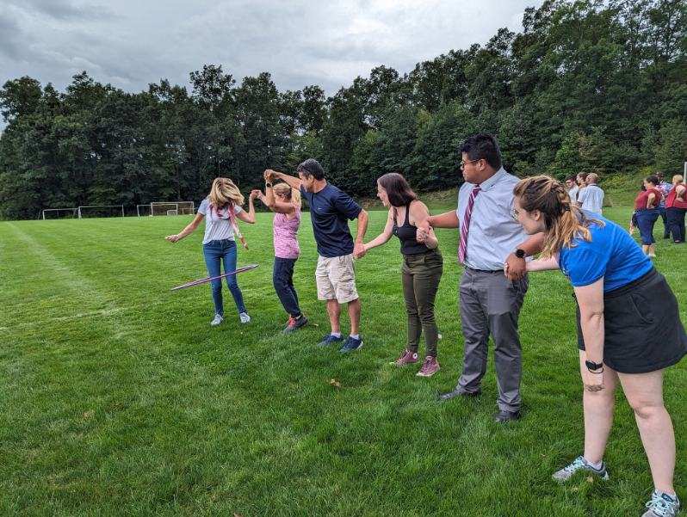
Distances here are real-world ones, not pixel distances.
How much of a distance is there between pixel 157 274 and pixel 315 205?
6.53 meters

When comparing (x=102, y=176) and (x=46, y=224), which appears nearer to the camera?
(x=46, y=224)

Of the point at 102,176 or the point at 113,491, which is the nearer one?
the point at 113,491

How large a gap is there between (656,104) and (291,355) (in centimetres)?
5297

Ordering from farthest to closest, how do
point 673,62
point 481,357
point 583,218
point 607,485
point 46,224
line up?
point 673,62, point 46,224, point 481,357, point 607,485, point 583,218

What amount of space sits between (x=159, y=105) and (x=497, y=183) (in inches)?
2650

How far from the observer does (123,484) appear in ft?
8.88

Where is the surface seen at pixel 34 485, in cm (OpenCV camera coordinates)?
(-195, 143, 271)

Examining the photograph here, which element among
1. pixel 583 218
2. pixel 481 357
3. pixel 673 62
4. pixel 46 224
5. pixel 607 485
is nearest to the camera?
pixel 583 218

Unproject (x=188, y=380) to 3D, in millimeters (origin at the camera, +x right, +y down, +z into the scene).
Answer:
(-1530, 1211, 4262)

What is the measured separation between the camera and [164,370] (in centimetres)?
455

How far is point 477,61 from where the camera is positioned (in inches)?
2414

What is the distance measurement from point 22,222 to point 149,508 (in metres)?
37.8

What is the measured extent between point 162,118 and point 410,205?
61159 millimetres

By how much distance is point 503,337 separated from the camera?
313cm

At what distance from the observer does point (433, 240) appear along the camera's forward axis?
12.3 ft

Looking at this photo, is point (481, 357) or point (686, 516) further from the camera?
point (481, 357)

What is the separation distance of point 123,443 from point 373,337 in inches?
116

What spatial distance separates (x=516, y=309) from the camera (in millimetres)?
3131

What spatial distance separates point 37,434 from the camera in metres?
3.32

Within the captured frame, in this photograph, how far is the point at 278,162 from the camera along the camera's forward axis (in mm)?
62406

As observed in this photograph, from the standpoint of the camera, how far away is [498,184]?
121 inches

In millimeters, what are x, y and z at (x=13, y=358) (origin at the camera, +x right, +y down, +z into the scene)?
(-3881, 1174, 5059)
